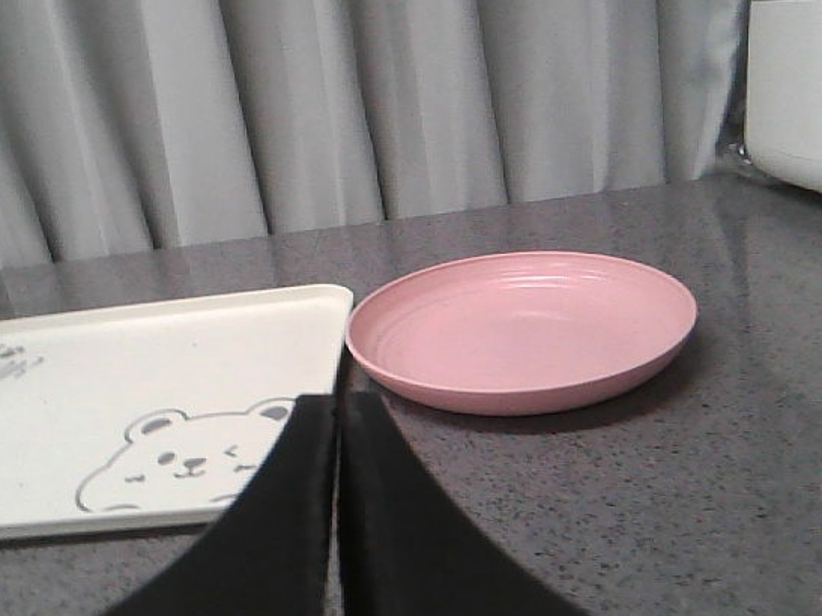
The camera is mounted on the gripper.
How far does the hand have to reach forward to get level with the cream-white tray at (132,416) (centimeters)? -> 27.9 cm
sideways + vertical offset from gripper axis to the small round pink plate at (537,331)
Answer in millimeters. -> Right by 125 mm / down by 133 mm
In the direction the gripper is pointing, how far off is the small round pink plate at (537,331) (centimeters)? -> 31.0 cm
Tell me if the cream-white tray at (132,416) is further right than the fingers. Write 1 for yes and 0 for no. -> 0
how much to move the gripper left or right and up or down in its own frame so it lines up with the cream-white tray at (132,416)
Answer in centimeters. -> Left by 11.9 cm / down by 17.3 cm
